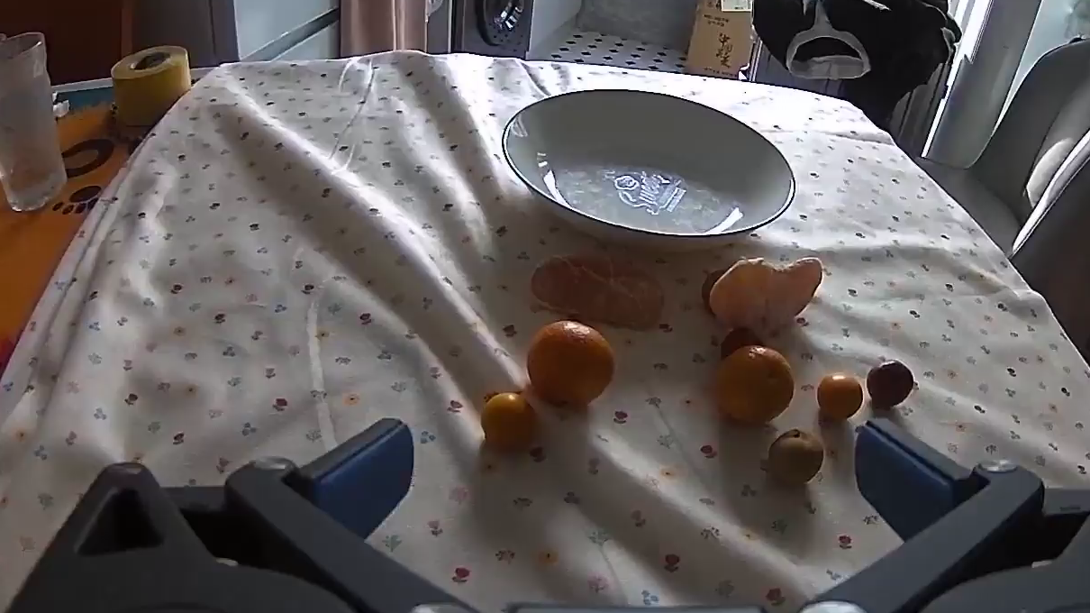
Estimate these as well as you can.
Q1. Wedging a spacer between the brownish little fruit at (797,453) and the yellow tape roll, should it be placed just left or right of the yellow tape roll in the image?
A1. right

Q2. If the yellow tape roll and the brownish little fruit at (797,453) swapped places, which way would the yellow tape roll have to move across the image, left or right?
A2. right

Q3. If a second camera were placed far out along the first camera's view direction, facing back at it, which object would it see as more distant, the whole tangerine at (567,361) or the yellow tape roll?
A3. the whole tangerine

